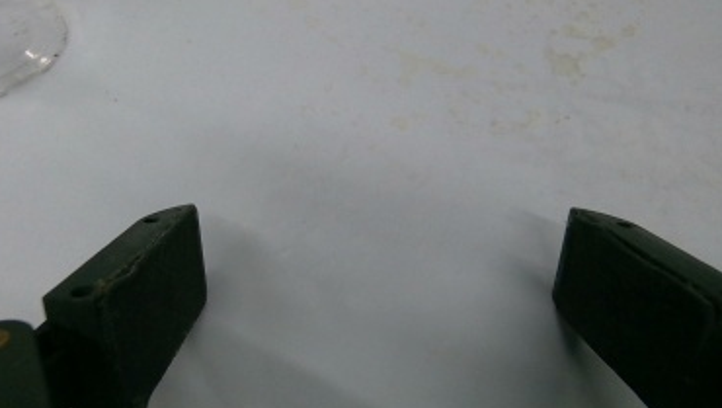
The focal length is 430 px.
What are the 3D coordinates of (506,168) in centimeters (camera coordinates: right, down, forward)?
(4.0, -1.0, 11.9)

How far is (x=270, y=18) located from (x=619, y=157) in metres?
0.117

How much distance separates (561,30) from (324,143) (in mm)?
92

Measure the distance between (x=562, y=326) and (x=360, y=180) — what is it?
61mm

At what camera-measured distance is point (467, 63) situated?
0.138 metres

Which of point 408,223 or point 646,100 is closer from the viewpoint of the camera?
point 408,223

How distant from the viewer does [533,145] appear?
0.406 feet

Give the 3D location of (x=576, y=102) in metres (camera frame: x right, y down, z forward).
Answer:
(0.065, -0.031, 0.132)

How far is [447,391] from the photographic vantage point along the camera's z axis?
0.092 m

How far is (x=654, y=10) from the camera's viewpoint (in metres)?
0.154

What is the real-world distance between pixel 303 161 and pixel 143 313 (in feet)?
0.206

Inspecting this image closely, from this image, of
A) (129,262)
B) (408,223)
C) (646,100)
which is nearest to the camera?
(129,262)

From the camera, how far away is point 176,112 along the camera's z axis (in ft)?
0.405

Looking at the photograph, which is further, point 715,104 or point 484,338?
point 715,104

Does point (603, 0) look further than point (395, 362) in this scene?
Yes

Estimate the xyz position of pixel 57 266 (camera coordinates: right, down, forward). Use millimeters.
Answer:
(-74, 15, 100)

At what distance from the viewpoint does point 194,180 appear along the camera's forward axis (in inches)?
4.45

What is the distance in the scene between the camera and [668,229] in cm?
11.2

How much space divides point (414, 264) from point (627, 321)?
0.046 m

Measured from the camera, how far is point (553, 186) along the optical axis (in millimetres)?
117

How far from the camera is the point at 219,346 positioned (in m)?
0.093

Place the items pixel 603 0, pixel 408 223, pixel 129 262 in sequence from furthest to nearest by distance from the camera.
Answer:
pixel 603 0 > pixel 408 223 > pixel 129 262

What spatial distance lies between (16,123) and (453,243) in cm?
12.8
